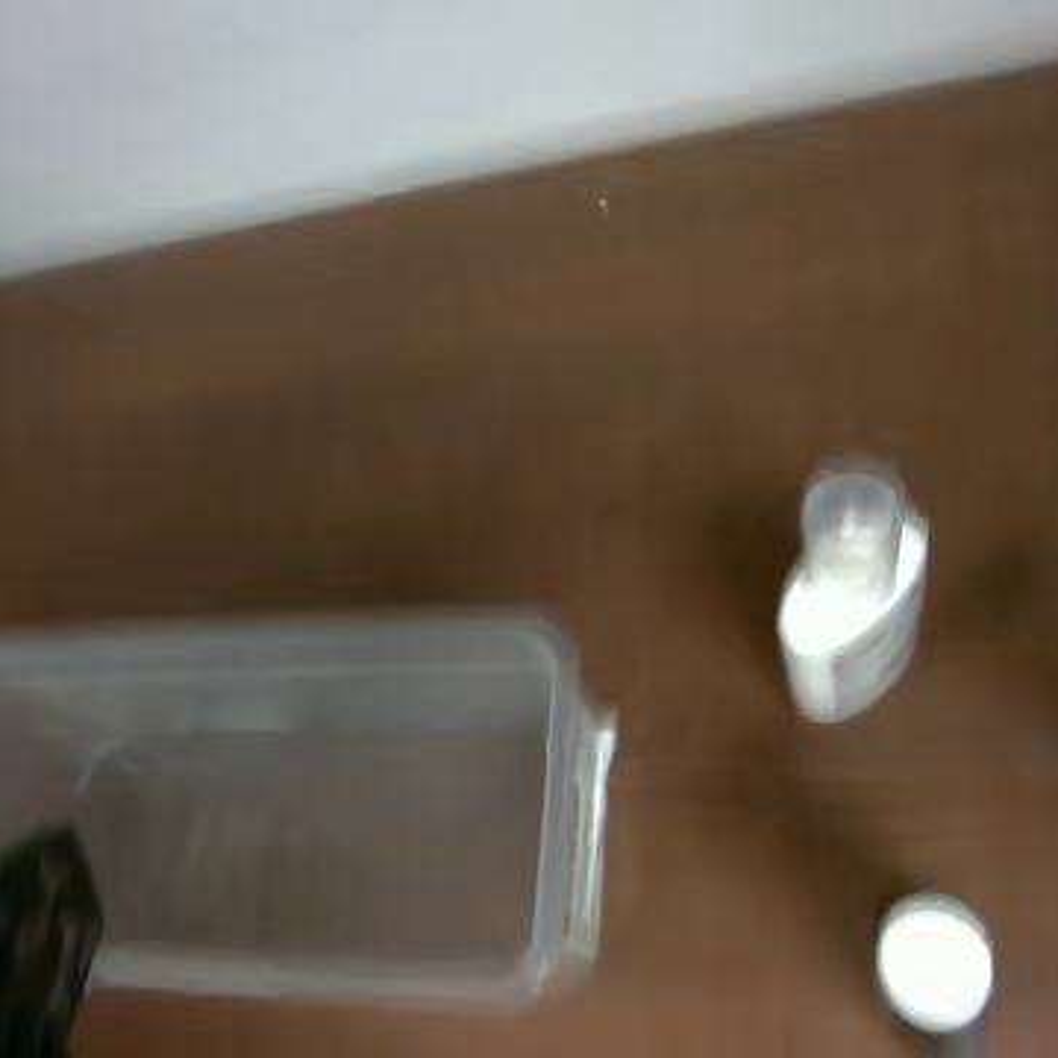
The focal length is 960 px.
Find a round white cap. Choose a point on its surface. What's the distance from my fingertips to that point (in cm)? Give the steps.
Where the fingertips would meet: pixel (550, 876), depth ≈ 9.5 cm
Round white cap: pixel (936, 956), depth ≈ 25.5 cm
Ahead = object depth - fingertip depth = 25.5 - 9.5 = 16.0 cm
Right of the fingertips ≈ 10.4 cm
Down from the fingertips ≈ 8.1 cm
Straight-line distance = √(ahead² + right² + down²) = √(16.0² + 10.4² + 8.1²) = 20.7 cm
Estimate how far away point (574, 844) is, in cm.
34.7
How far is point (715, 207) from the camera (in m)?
0.544
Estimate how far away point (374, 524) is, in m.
0.517
